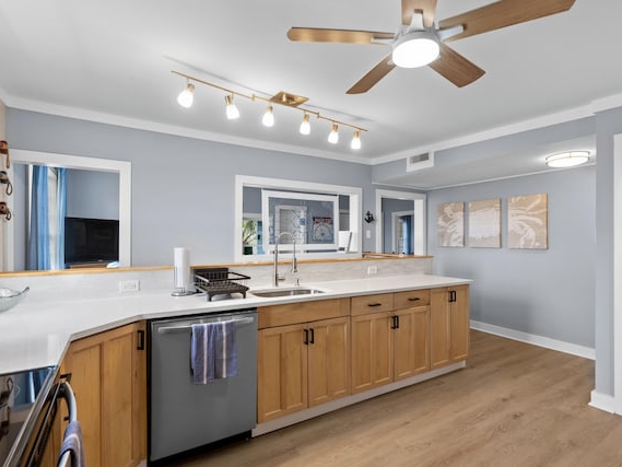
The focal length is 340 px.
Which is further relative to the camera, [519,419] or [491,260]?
[491,260]

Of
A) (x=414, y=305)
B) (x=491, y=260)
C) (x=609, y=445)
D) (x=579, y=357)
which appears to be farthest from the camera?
(x=491, y=260)

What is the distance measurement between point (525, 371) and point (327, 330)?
233cm

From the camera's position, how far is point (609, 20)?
5.68 ft

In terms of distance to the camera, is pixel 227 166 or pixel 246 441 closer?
pixel 246 441

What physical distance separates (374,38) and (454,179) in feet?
12.3

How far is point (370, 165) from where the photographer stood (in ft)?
16.3

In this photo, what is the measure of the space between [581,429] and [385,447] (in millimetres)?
1451

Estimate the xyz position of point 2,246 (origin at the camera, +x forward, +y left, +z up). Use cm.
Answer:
(271, 239, -10)

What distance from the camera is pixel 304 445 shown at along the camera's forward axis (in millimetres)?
2238

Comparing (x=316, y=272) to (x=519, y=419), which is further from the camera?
(x=316, y=272)

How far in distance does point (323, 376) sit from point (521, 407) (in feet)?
5.35

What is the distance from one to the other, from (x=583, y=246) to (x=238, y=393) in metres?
4.09

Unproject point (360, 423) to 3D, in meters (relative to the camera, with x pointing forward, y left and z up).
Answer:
(2.50, -0.36, -1.39)

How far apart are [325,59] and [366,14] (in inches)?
18.7

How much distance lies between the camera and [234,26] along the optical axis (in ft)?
6.08

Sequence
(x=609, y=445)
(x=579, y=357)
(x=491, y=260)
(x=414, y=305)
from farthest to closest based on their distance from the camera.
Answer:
(x=491, y=260), (x=579, y=357), (x=414, y=305), (x=609, y=445)

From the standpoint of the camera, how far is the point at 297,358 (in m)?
2.45

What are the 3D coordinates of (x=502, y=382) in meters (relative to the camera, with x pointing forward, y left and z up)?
(3.19, -1.80, -1.39)

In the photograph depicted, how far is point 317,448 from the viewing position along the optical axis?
2.20 metres

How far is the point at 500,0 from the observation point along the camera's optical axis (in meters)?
1.29

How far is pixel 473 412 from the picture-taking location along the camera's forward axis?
263cm

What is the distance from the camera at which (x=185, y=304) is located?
220 centimetres
